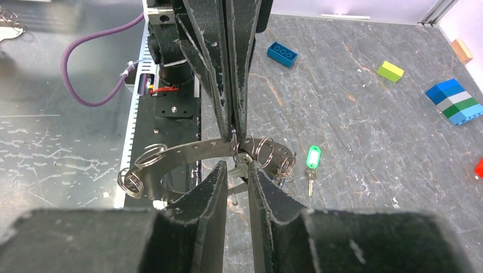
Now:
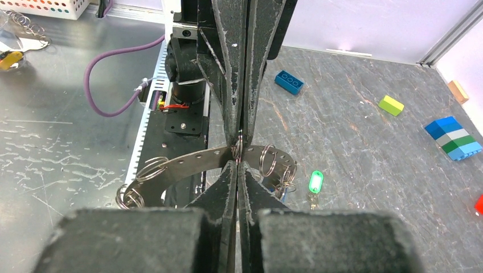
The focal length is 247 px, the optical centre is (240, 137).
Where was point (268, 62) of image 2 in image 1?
[258, 36]
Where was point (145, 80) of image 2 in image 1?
[131, 63]
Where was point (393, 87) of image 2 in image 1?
[392, 52]
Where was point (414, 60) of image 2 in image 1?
[415, 20]
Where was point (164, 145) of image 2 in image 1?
[156, 131]
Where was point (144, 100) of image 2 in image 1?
[132, 83]
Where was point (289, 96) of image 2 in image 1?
[283, 70]
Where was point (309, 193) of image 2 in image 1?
[307, 169]
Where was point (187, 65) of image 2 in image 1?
[170, 46]
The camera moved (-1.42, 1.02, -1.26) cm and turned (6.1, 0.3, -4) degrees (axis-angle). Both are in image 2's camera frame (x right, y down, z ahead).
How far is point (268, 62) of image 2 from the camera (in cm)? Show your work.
Same point in image 1: (258, 36)
Lens distortion: small
With the camera's turn undone = (258, 36) rotated by (-6.1, -0.3, 4) degrees = (262, 67)
Parallax in x = 262 - 268 = -6 px, too small to triangulate
Depth by eye ≈ 64.6 cm
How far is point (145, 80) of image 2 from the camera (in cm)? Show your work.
Same point in image 1: (131, 63)
Lens distortion: small
With the camera's turn undone = (131, 63) rotated by (-6.1, -0.3, 4) degrees = (137, 84)
Parallax in x = 137 - 145 = -8 px, too small to triangulate
Depth by eye ≈ 52.7 cm
